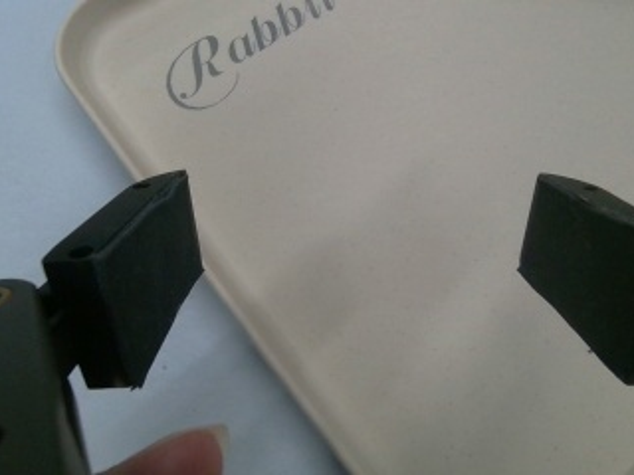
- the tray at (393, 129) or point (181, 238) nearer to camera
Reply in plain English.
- Looks like point (181, 238).
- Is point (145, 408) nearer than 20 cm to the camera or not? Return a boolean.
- True
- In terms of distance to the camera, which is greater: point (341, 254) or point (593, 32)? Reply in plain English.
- Point (593, 32), by depth.
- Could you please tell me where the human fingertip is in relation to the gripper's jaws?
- Below the left jaw
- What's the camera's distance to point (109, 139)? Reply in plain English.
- Approximately 15.0 cm.
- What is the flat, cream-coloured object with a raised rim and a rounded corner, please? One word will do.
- Tray
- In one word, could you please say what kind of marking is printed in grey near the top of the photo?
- Lettering
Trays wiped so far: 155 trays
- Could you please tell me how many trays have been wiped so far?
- So far, 155 trays have been wiped.
